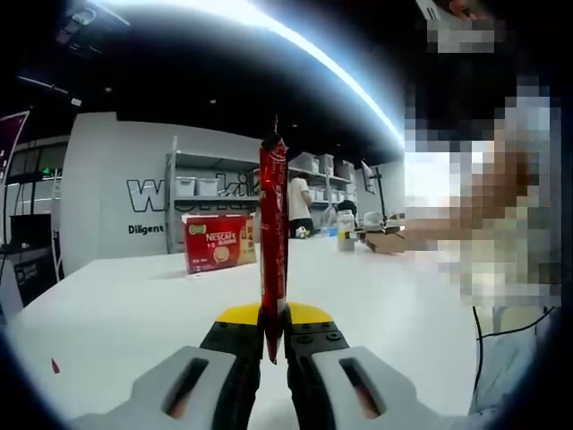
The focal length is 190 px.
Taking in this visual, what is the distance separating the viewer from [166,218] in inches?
90.88

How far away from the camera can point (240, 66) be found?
1.712 m

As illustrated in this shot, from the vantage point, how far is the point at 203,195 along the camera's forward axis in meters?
2.220

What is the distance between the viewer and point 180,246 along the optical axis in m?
1.926

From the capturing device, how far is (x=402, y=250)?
0.534 m

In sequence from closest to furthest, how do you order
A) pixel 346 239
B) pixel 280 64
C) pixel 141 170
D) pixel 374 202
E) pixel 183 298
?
pixel 183 298
pixel 346 239
pixel 280 64
pixel 141 170
pixel 374 202

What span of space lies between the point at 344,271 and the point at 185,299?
1.247ft

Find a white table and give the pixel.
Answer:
(125,305)

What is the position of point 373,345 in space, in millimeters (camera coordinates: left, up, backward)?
(-101, -137, -147)

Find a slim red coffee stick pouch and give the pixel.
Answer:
[272, 233]

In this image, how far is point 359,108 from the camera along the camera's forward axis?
2793mm

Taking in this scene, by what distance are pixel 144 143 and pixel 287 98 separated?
2281 mm

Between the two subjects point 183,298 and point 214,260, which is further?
point 214,260

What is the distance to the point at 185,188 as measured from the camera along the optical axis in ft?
6.714

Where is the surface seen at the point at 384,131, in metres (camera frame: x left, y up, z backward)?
(-2.455, 1.994, -3.556)

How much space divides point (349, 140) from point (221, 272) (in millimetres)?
4380

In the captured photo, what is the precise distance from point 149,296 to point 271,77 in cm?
263.3

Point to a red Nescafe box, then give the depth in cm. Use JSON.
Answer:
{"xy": [218, 240], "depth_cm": 56.9}

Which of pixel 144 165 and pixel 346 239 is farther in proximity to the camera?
pixel 144 165

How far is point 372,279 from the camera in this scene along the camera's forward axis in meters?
0.361
